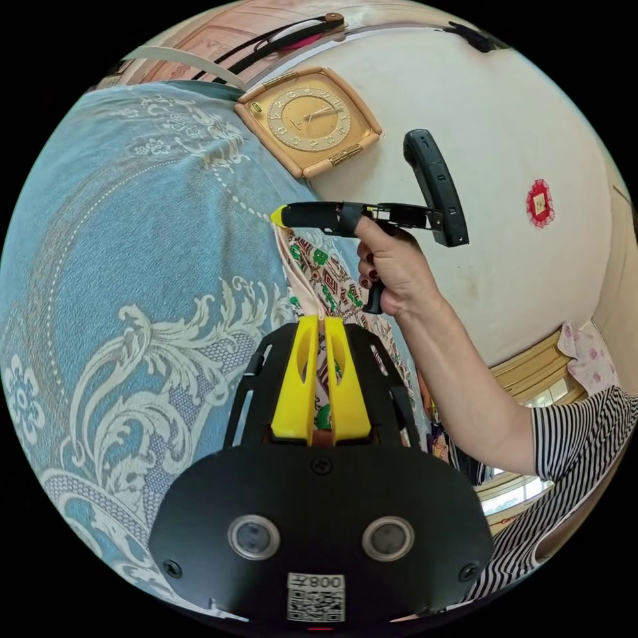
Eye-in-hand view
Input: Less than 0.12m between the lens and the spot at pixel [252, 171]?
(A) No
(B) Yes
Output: A
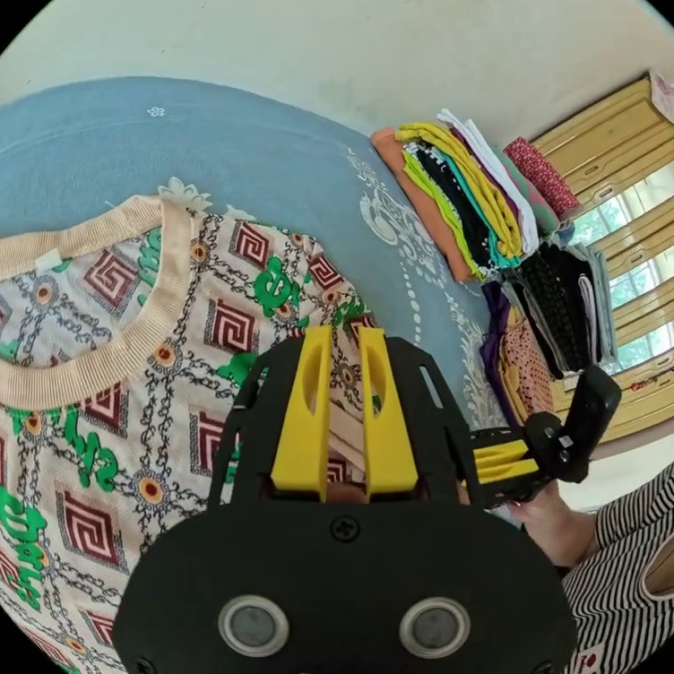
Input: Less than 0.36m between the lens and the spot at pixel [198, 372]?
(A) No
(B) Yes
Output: B
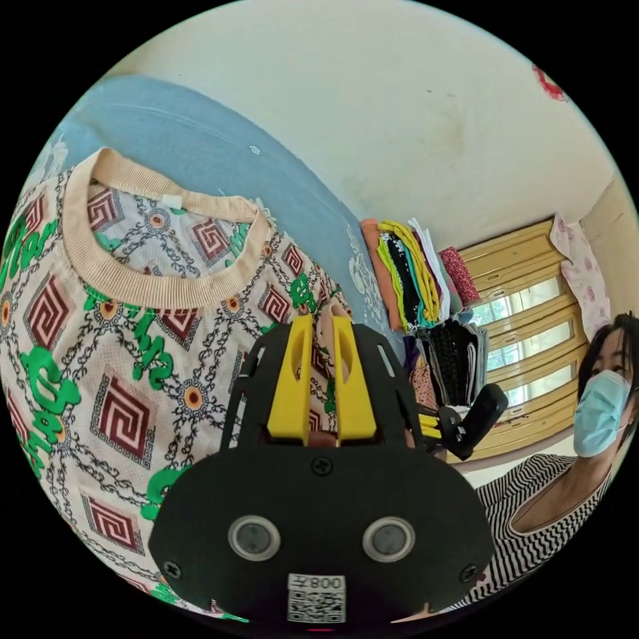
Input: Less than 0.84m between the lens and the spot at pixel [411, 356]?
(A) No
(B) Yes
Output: B
